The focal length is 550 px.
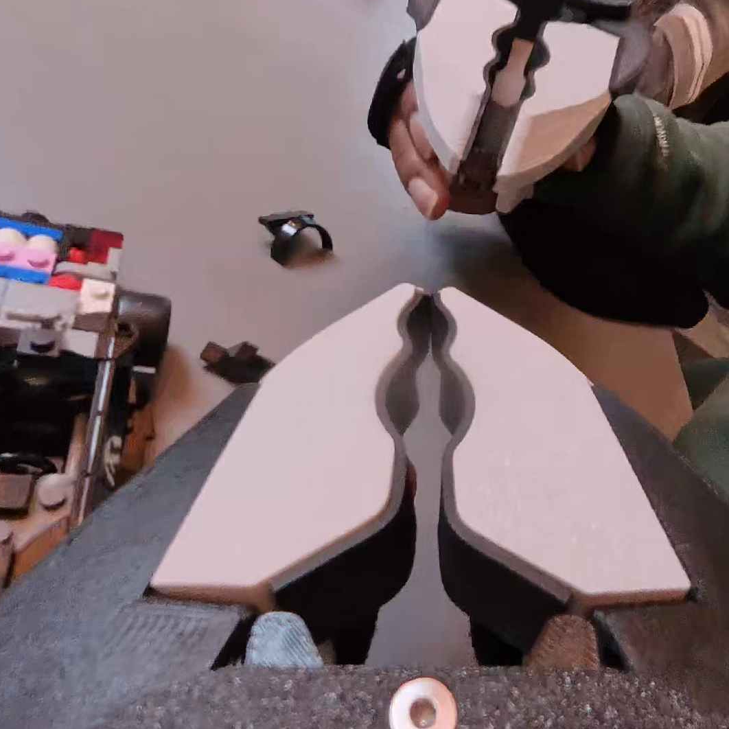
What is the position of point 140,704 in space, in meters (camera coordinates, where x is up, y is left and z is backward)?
(-0.030, 0.019, -0.054)

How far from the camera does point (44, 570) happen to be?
0.233ft

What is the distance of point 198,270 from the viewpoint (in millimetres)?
223

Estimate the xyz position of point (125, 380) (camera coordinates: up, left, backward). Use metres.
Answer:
(-0.003, 0.062, -0.159)

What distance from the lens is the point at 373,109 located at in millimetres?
204

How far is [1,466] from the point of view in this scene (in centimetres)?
13.3

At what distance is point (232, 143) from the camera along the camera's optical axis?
10.98 inches

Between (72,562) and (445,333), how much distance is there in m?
0.069

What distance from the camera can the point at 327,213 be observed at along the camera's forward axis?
27.7 cm

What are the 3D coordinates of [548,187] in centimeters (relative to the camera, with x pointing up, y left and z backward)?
(10.8, -11.2, -31.3)

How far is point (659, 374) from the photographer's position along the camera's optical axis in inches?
12.67

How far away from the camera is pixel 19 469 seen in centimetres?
13.5

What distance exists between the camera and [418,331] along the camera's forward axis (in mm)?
120
